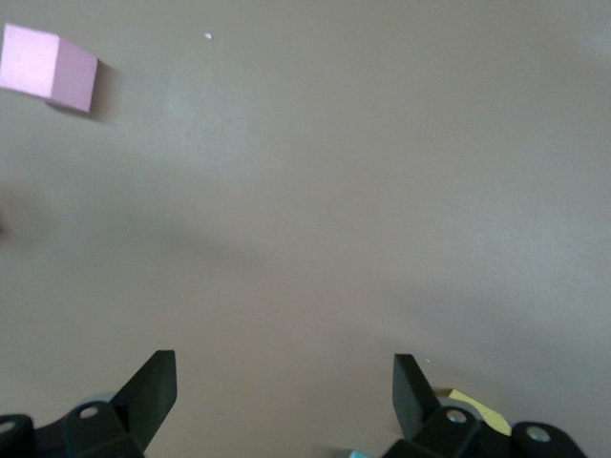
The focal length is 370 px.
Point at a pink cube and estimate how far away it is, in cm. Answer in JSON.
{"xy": [43, 66], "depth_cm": 37.5}
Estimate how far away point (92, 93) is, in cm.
43.2
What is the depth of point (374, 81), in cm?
40.3
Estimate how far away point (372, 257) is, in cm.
41.6
